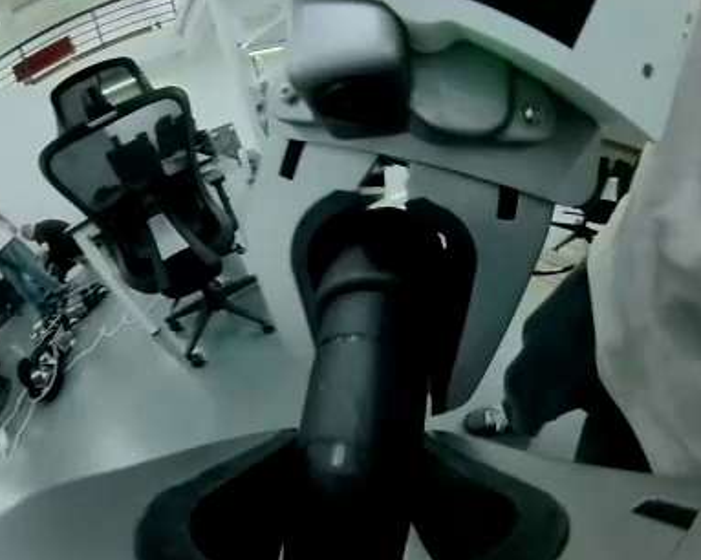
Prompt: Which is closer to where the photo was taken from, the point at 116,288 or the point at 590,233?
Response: the point at 116,288

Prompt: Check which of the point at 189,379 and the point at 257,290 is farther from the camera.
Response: Farther: the point at 257,290

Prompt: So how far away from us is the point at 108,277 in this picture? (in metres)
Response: Approximately 1.20 m.

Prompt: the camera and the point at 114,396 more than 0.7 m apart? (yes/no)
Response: Yes

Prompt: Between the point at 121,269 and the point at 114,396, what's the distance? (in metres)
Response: I get 0.82 m.

